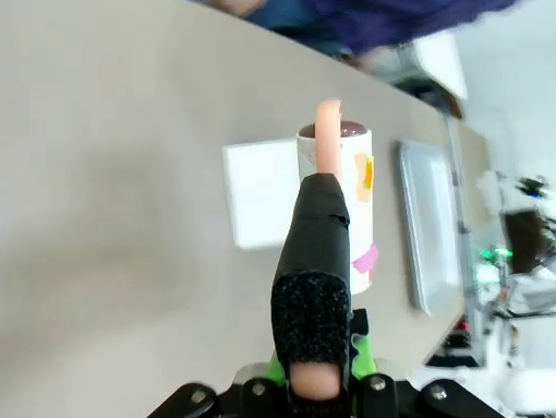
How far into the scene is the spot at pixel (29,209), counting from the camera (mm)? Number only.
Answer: 238
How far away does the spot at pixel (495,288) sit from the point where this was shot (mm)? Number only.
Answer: 1993
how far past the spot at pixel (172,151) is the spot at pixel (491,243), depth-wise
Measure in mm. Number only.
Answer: 2135
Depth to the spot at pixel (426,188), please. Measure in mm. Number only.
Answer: 866
